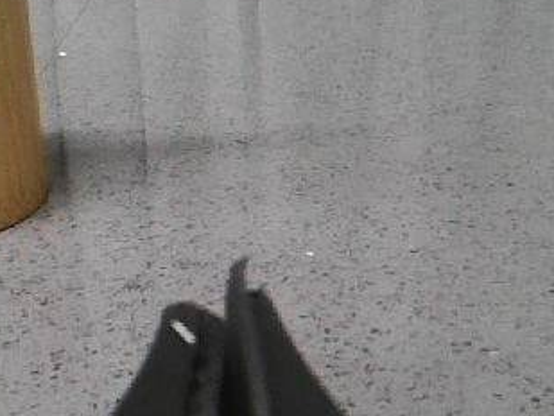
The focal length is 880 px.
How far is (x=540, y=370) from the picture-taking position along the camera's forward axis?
273 mm

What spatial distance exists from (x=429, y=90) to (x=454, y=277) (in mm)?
195

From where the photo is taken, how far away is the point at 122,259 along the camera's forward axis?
0.333m

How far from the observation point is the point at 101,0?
2.301 ft

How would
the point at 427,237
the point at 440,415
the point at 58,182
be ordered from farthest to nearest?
the point at 58,182, the point at 427,237, the point at 440,415

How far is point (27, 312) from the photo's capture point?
30.2 cm

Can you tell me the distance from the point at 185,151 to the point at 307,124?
0.067m

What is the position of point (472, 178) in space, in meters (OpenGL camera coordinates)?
(0.084, 0.013, -0.390)

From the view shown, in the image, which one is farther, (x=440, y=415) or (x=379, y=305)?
(x=379, y=305)

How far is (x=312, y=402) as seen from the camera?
0.088 metres

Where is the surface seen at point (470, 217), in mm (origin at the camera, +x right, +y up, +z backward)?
(76, -3, -359)

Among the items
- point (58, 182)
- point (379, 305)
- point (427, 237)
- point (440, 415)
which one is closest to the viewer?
point (440, 415)

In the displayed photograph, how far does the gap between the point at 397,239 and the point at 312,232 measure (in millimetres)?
32

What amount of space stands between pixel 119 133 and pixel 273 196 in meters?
0.109

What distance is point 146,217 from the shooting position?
36.2 centimetres

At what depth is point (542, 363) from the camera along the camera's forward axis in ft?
0.908

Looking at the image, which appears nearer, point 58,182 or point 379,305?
point 379,305

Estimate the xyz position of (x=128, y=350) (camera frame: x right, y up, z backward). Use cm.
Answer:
(-4.7, -4.5, -28.3)

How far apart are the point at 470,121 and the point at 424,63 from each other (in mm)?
95

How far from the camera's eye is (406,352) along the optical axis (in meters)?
0.282

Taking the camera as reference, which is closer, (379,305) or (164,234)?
(379,305)

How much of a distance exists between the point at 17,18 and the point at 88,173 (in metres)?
0.091

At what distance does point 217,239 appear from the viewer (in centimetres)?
34.5
